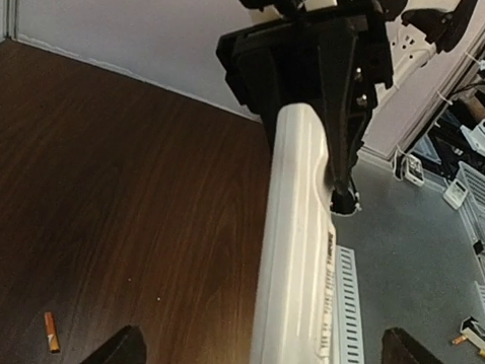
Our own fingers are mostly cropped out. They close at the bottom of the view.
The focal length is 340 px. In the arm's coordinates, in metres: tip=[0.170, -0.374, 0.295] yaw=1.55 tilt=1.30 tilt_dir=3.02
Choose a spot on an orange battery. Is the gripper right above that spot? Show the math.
Orange battery: at (53, 341)
Going straight down, the gripper lands at: (251, 358)
Error right in the picture ≈ -0.130 m
Error up in the picture ≈ 0.059 m
Picture right, in the arm's axes = (cos(yaw), sin(yaw)) = (cos(1.55), sin(1.55)) = (0.021, 1.000)
Picture up, in the arm's axes = (-sin(yaw), cos(yaw)) = (-1.000, 0.021)
Move = error right × picture right + error up × picture up = -0.130 × (0.021, 1.000) + 0.059 × (-1.000, 0.021) = (-0.062, -0.129) m
New position = tip + move = (0.170, -0.374) + (-0.062, -0.129) = (0.108, -0.503) m
Length of the move = √((-0.062)² + (-0.129)²) = 0.143 m
Lined up (within 0.02 m)? 0.143 ≥ 0.02, so no
